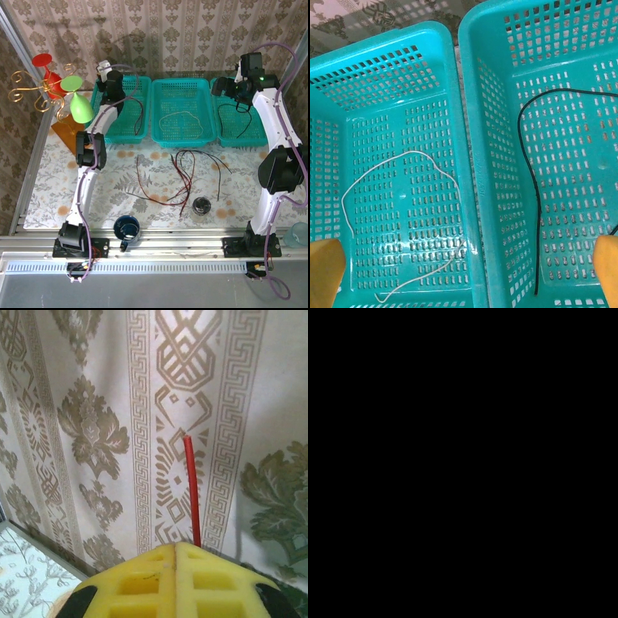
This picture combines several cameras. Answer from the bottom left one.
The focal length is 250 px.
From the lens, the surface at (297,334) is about 85mm away.
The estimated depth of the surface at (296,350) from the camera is 87mm.
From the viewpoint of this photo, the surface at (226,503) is 133mm away.
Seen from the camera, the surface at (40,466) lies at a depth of 243mm.
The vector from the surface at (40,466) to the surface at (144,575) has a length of 202mm.
